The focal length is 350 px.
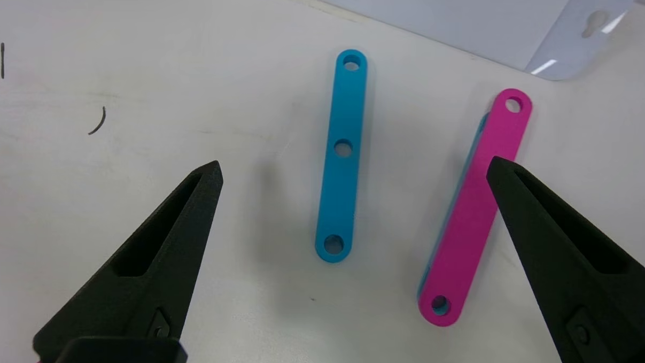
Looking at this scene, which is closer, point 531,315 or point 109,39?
point 531,315

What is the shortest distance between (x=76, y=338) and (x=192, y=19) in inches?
7.71

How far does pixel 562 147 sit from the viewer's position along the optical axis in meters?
0.192

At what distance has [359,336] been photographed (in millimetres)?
168

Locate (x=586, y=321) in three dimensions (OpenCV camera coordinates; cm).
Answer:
(5.9, 3.1, 7.6)

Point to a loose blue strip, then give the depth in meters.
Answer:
(339,191), 0.177 meters

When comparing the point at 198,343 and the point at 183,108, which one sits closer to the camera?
the point at 198,343

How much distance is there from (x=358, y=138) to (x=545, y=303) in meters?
0.117

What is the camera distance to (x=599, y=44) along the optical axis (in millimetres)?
186

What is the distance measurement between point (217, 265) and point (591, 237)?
0.504ft

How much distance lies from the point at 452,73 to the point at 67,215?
0.225 metres

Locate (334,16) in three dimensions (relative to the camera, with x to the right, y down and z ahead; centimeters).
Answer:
(0.7, -10.0, 21.0)

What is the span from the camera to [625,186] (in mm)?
187

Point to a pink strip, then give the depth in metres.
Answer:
(478,207), 0.171 metres

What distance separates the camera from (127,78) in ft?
0.656

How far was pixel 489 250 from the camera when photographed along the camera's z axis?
0.584 ft

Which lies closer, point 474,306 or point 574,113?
point 474,306

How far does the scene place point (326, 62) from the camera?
0.203m

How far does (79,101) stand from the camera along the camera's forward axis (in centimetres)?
19.6
